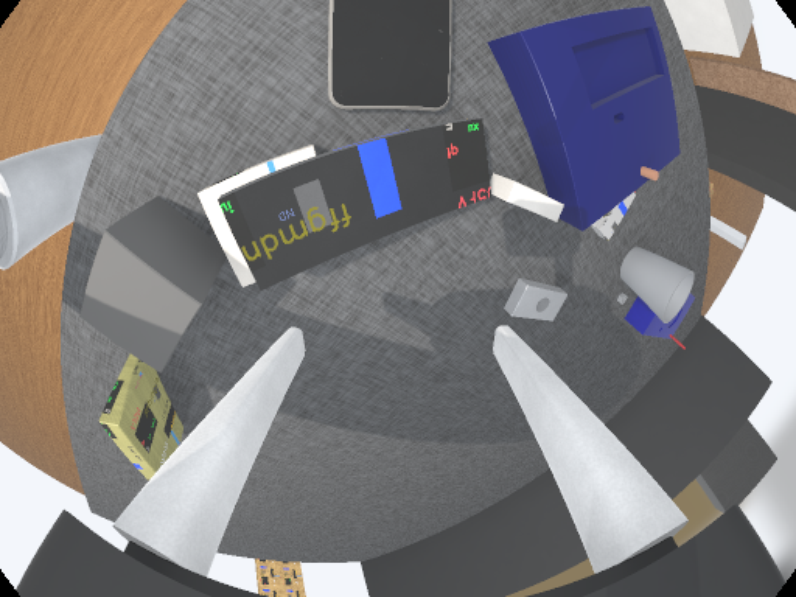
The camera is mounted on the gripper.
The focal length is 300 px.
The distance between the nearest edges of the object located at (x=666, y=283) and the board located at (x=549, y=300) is 0.105 meters.
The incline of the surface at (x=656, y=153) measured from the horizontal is 0 degrees.
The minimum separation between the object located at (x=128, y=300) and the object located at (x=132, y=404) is 0.066 meters.
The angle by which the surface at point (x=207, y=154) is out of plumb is 90 degrees.
